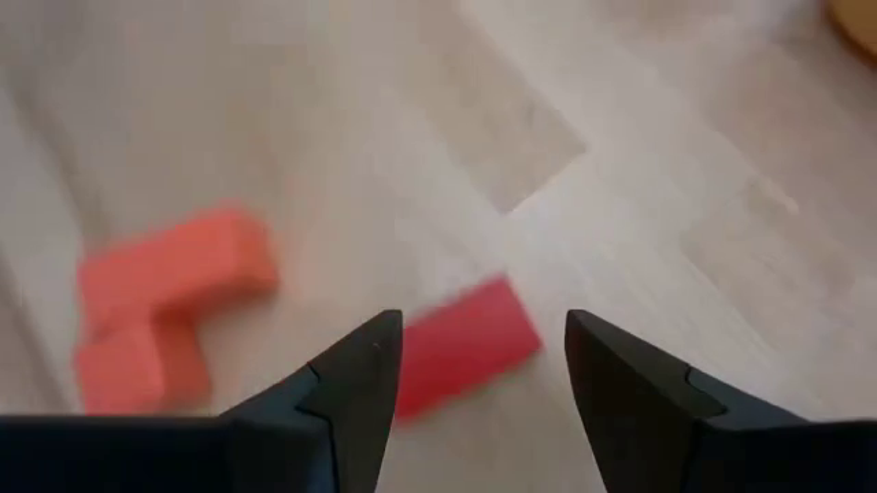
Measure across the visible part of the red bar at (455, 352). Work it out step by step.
Actual size: about 3.1 cm
Edges: (434, 310), (474, 389)
Size in the image = sqrt((474 - 434)^2 + (389 - 310)^2) = 89 px
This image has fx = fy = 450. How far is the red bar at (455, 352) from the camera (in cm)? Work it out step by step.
Depth = focal length * actual size / size in the image = 450 * 3.1 / 89 = 15.7 cm
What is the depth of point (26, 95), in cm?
21.6
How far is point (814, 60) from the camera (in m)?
0.186
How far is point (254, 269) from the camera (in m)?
0.165
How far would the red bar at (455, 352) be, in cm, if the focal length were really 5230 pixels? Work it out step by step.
Depth = focal length * actual size / size in the image = 5230 * 3.1 / 89 = 182.2 cm
